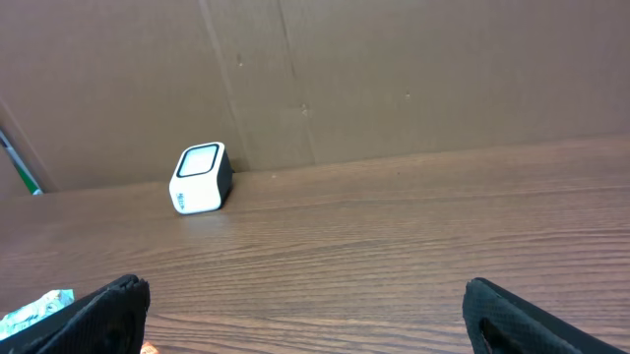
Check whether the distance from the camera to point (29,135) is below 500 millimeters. No
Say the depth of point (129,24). I'd say 24.2 inches.
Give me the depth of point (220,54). About 23.8 inches.
